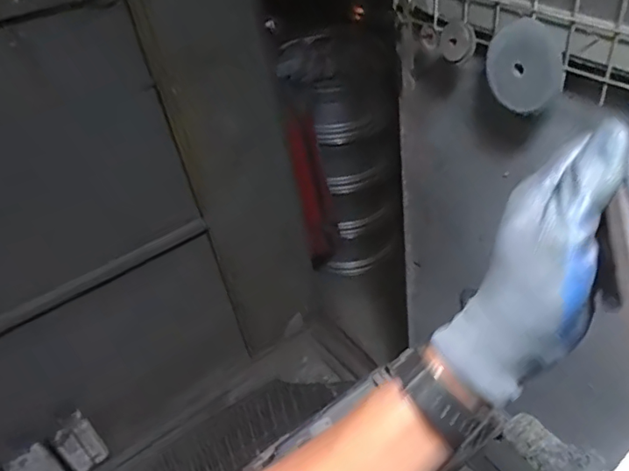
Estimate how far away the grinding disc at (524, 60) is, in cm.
66.5
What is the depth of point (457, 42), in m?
0.72
